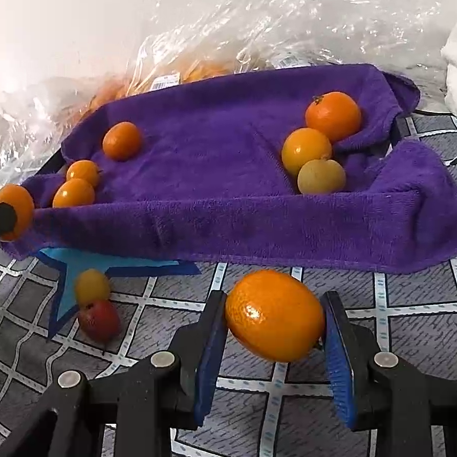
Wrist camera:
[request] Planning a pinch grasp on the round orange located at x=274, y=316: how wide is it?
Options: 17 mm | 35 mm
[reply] 35 mm
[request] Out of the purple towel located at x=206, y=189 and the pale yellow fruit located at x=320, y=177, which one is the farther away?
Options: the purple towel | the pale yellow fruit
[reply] the purple towel
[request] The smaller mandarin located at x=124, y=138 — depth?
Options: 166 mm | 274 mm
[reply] 274 mm
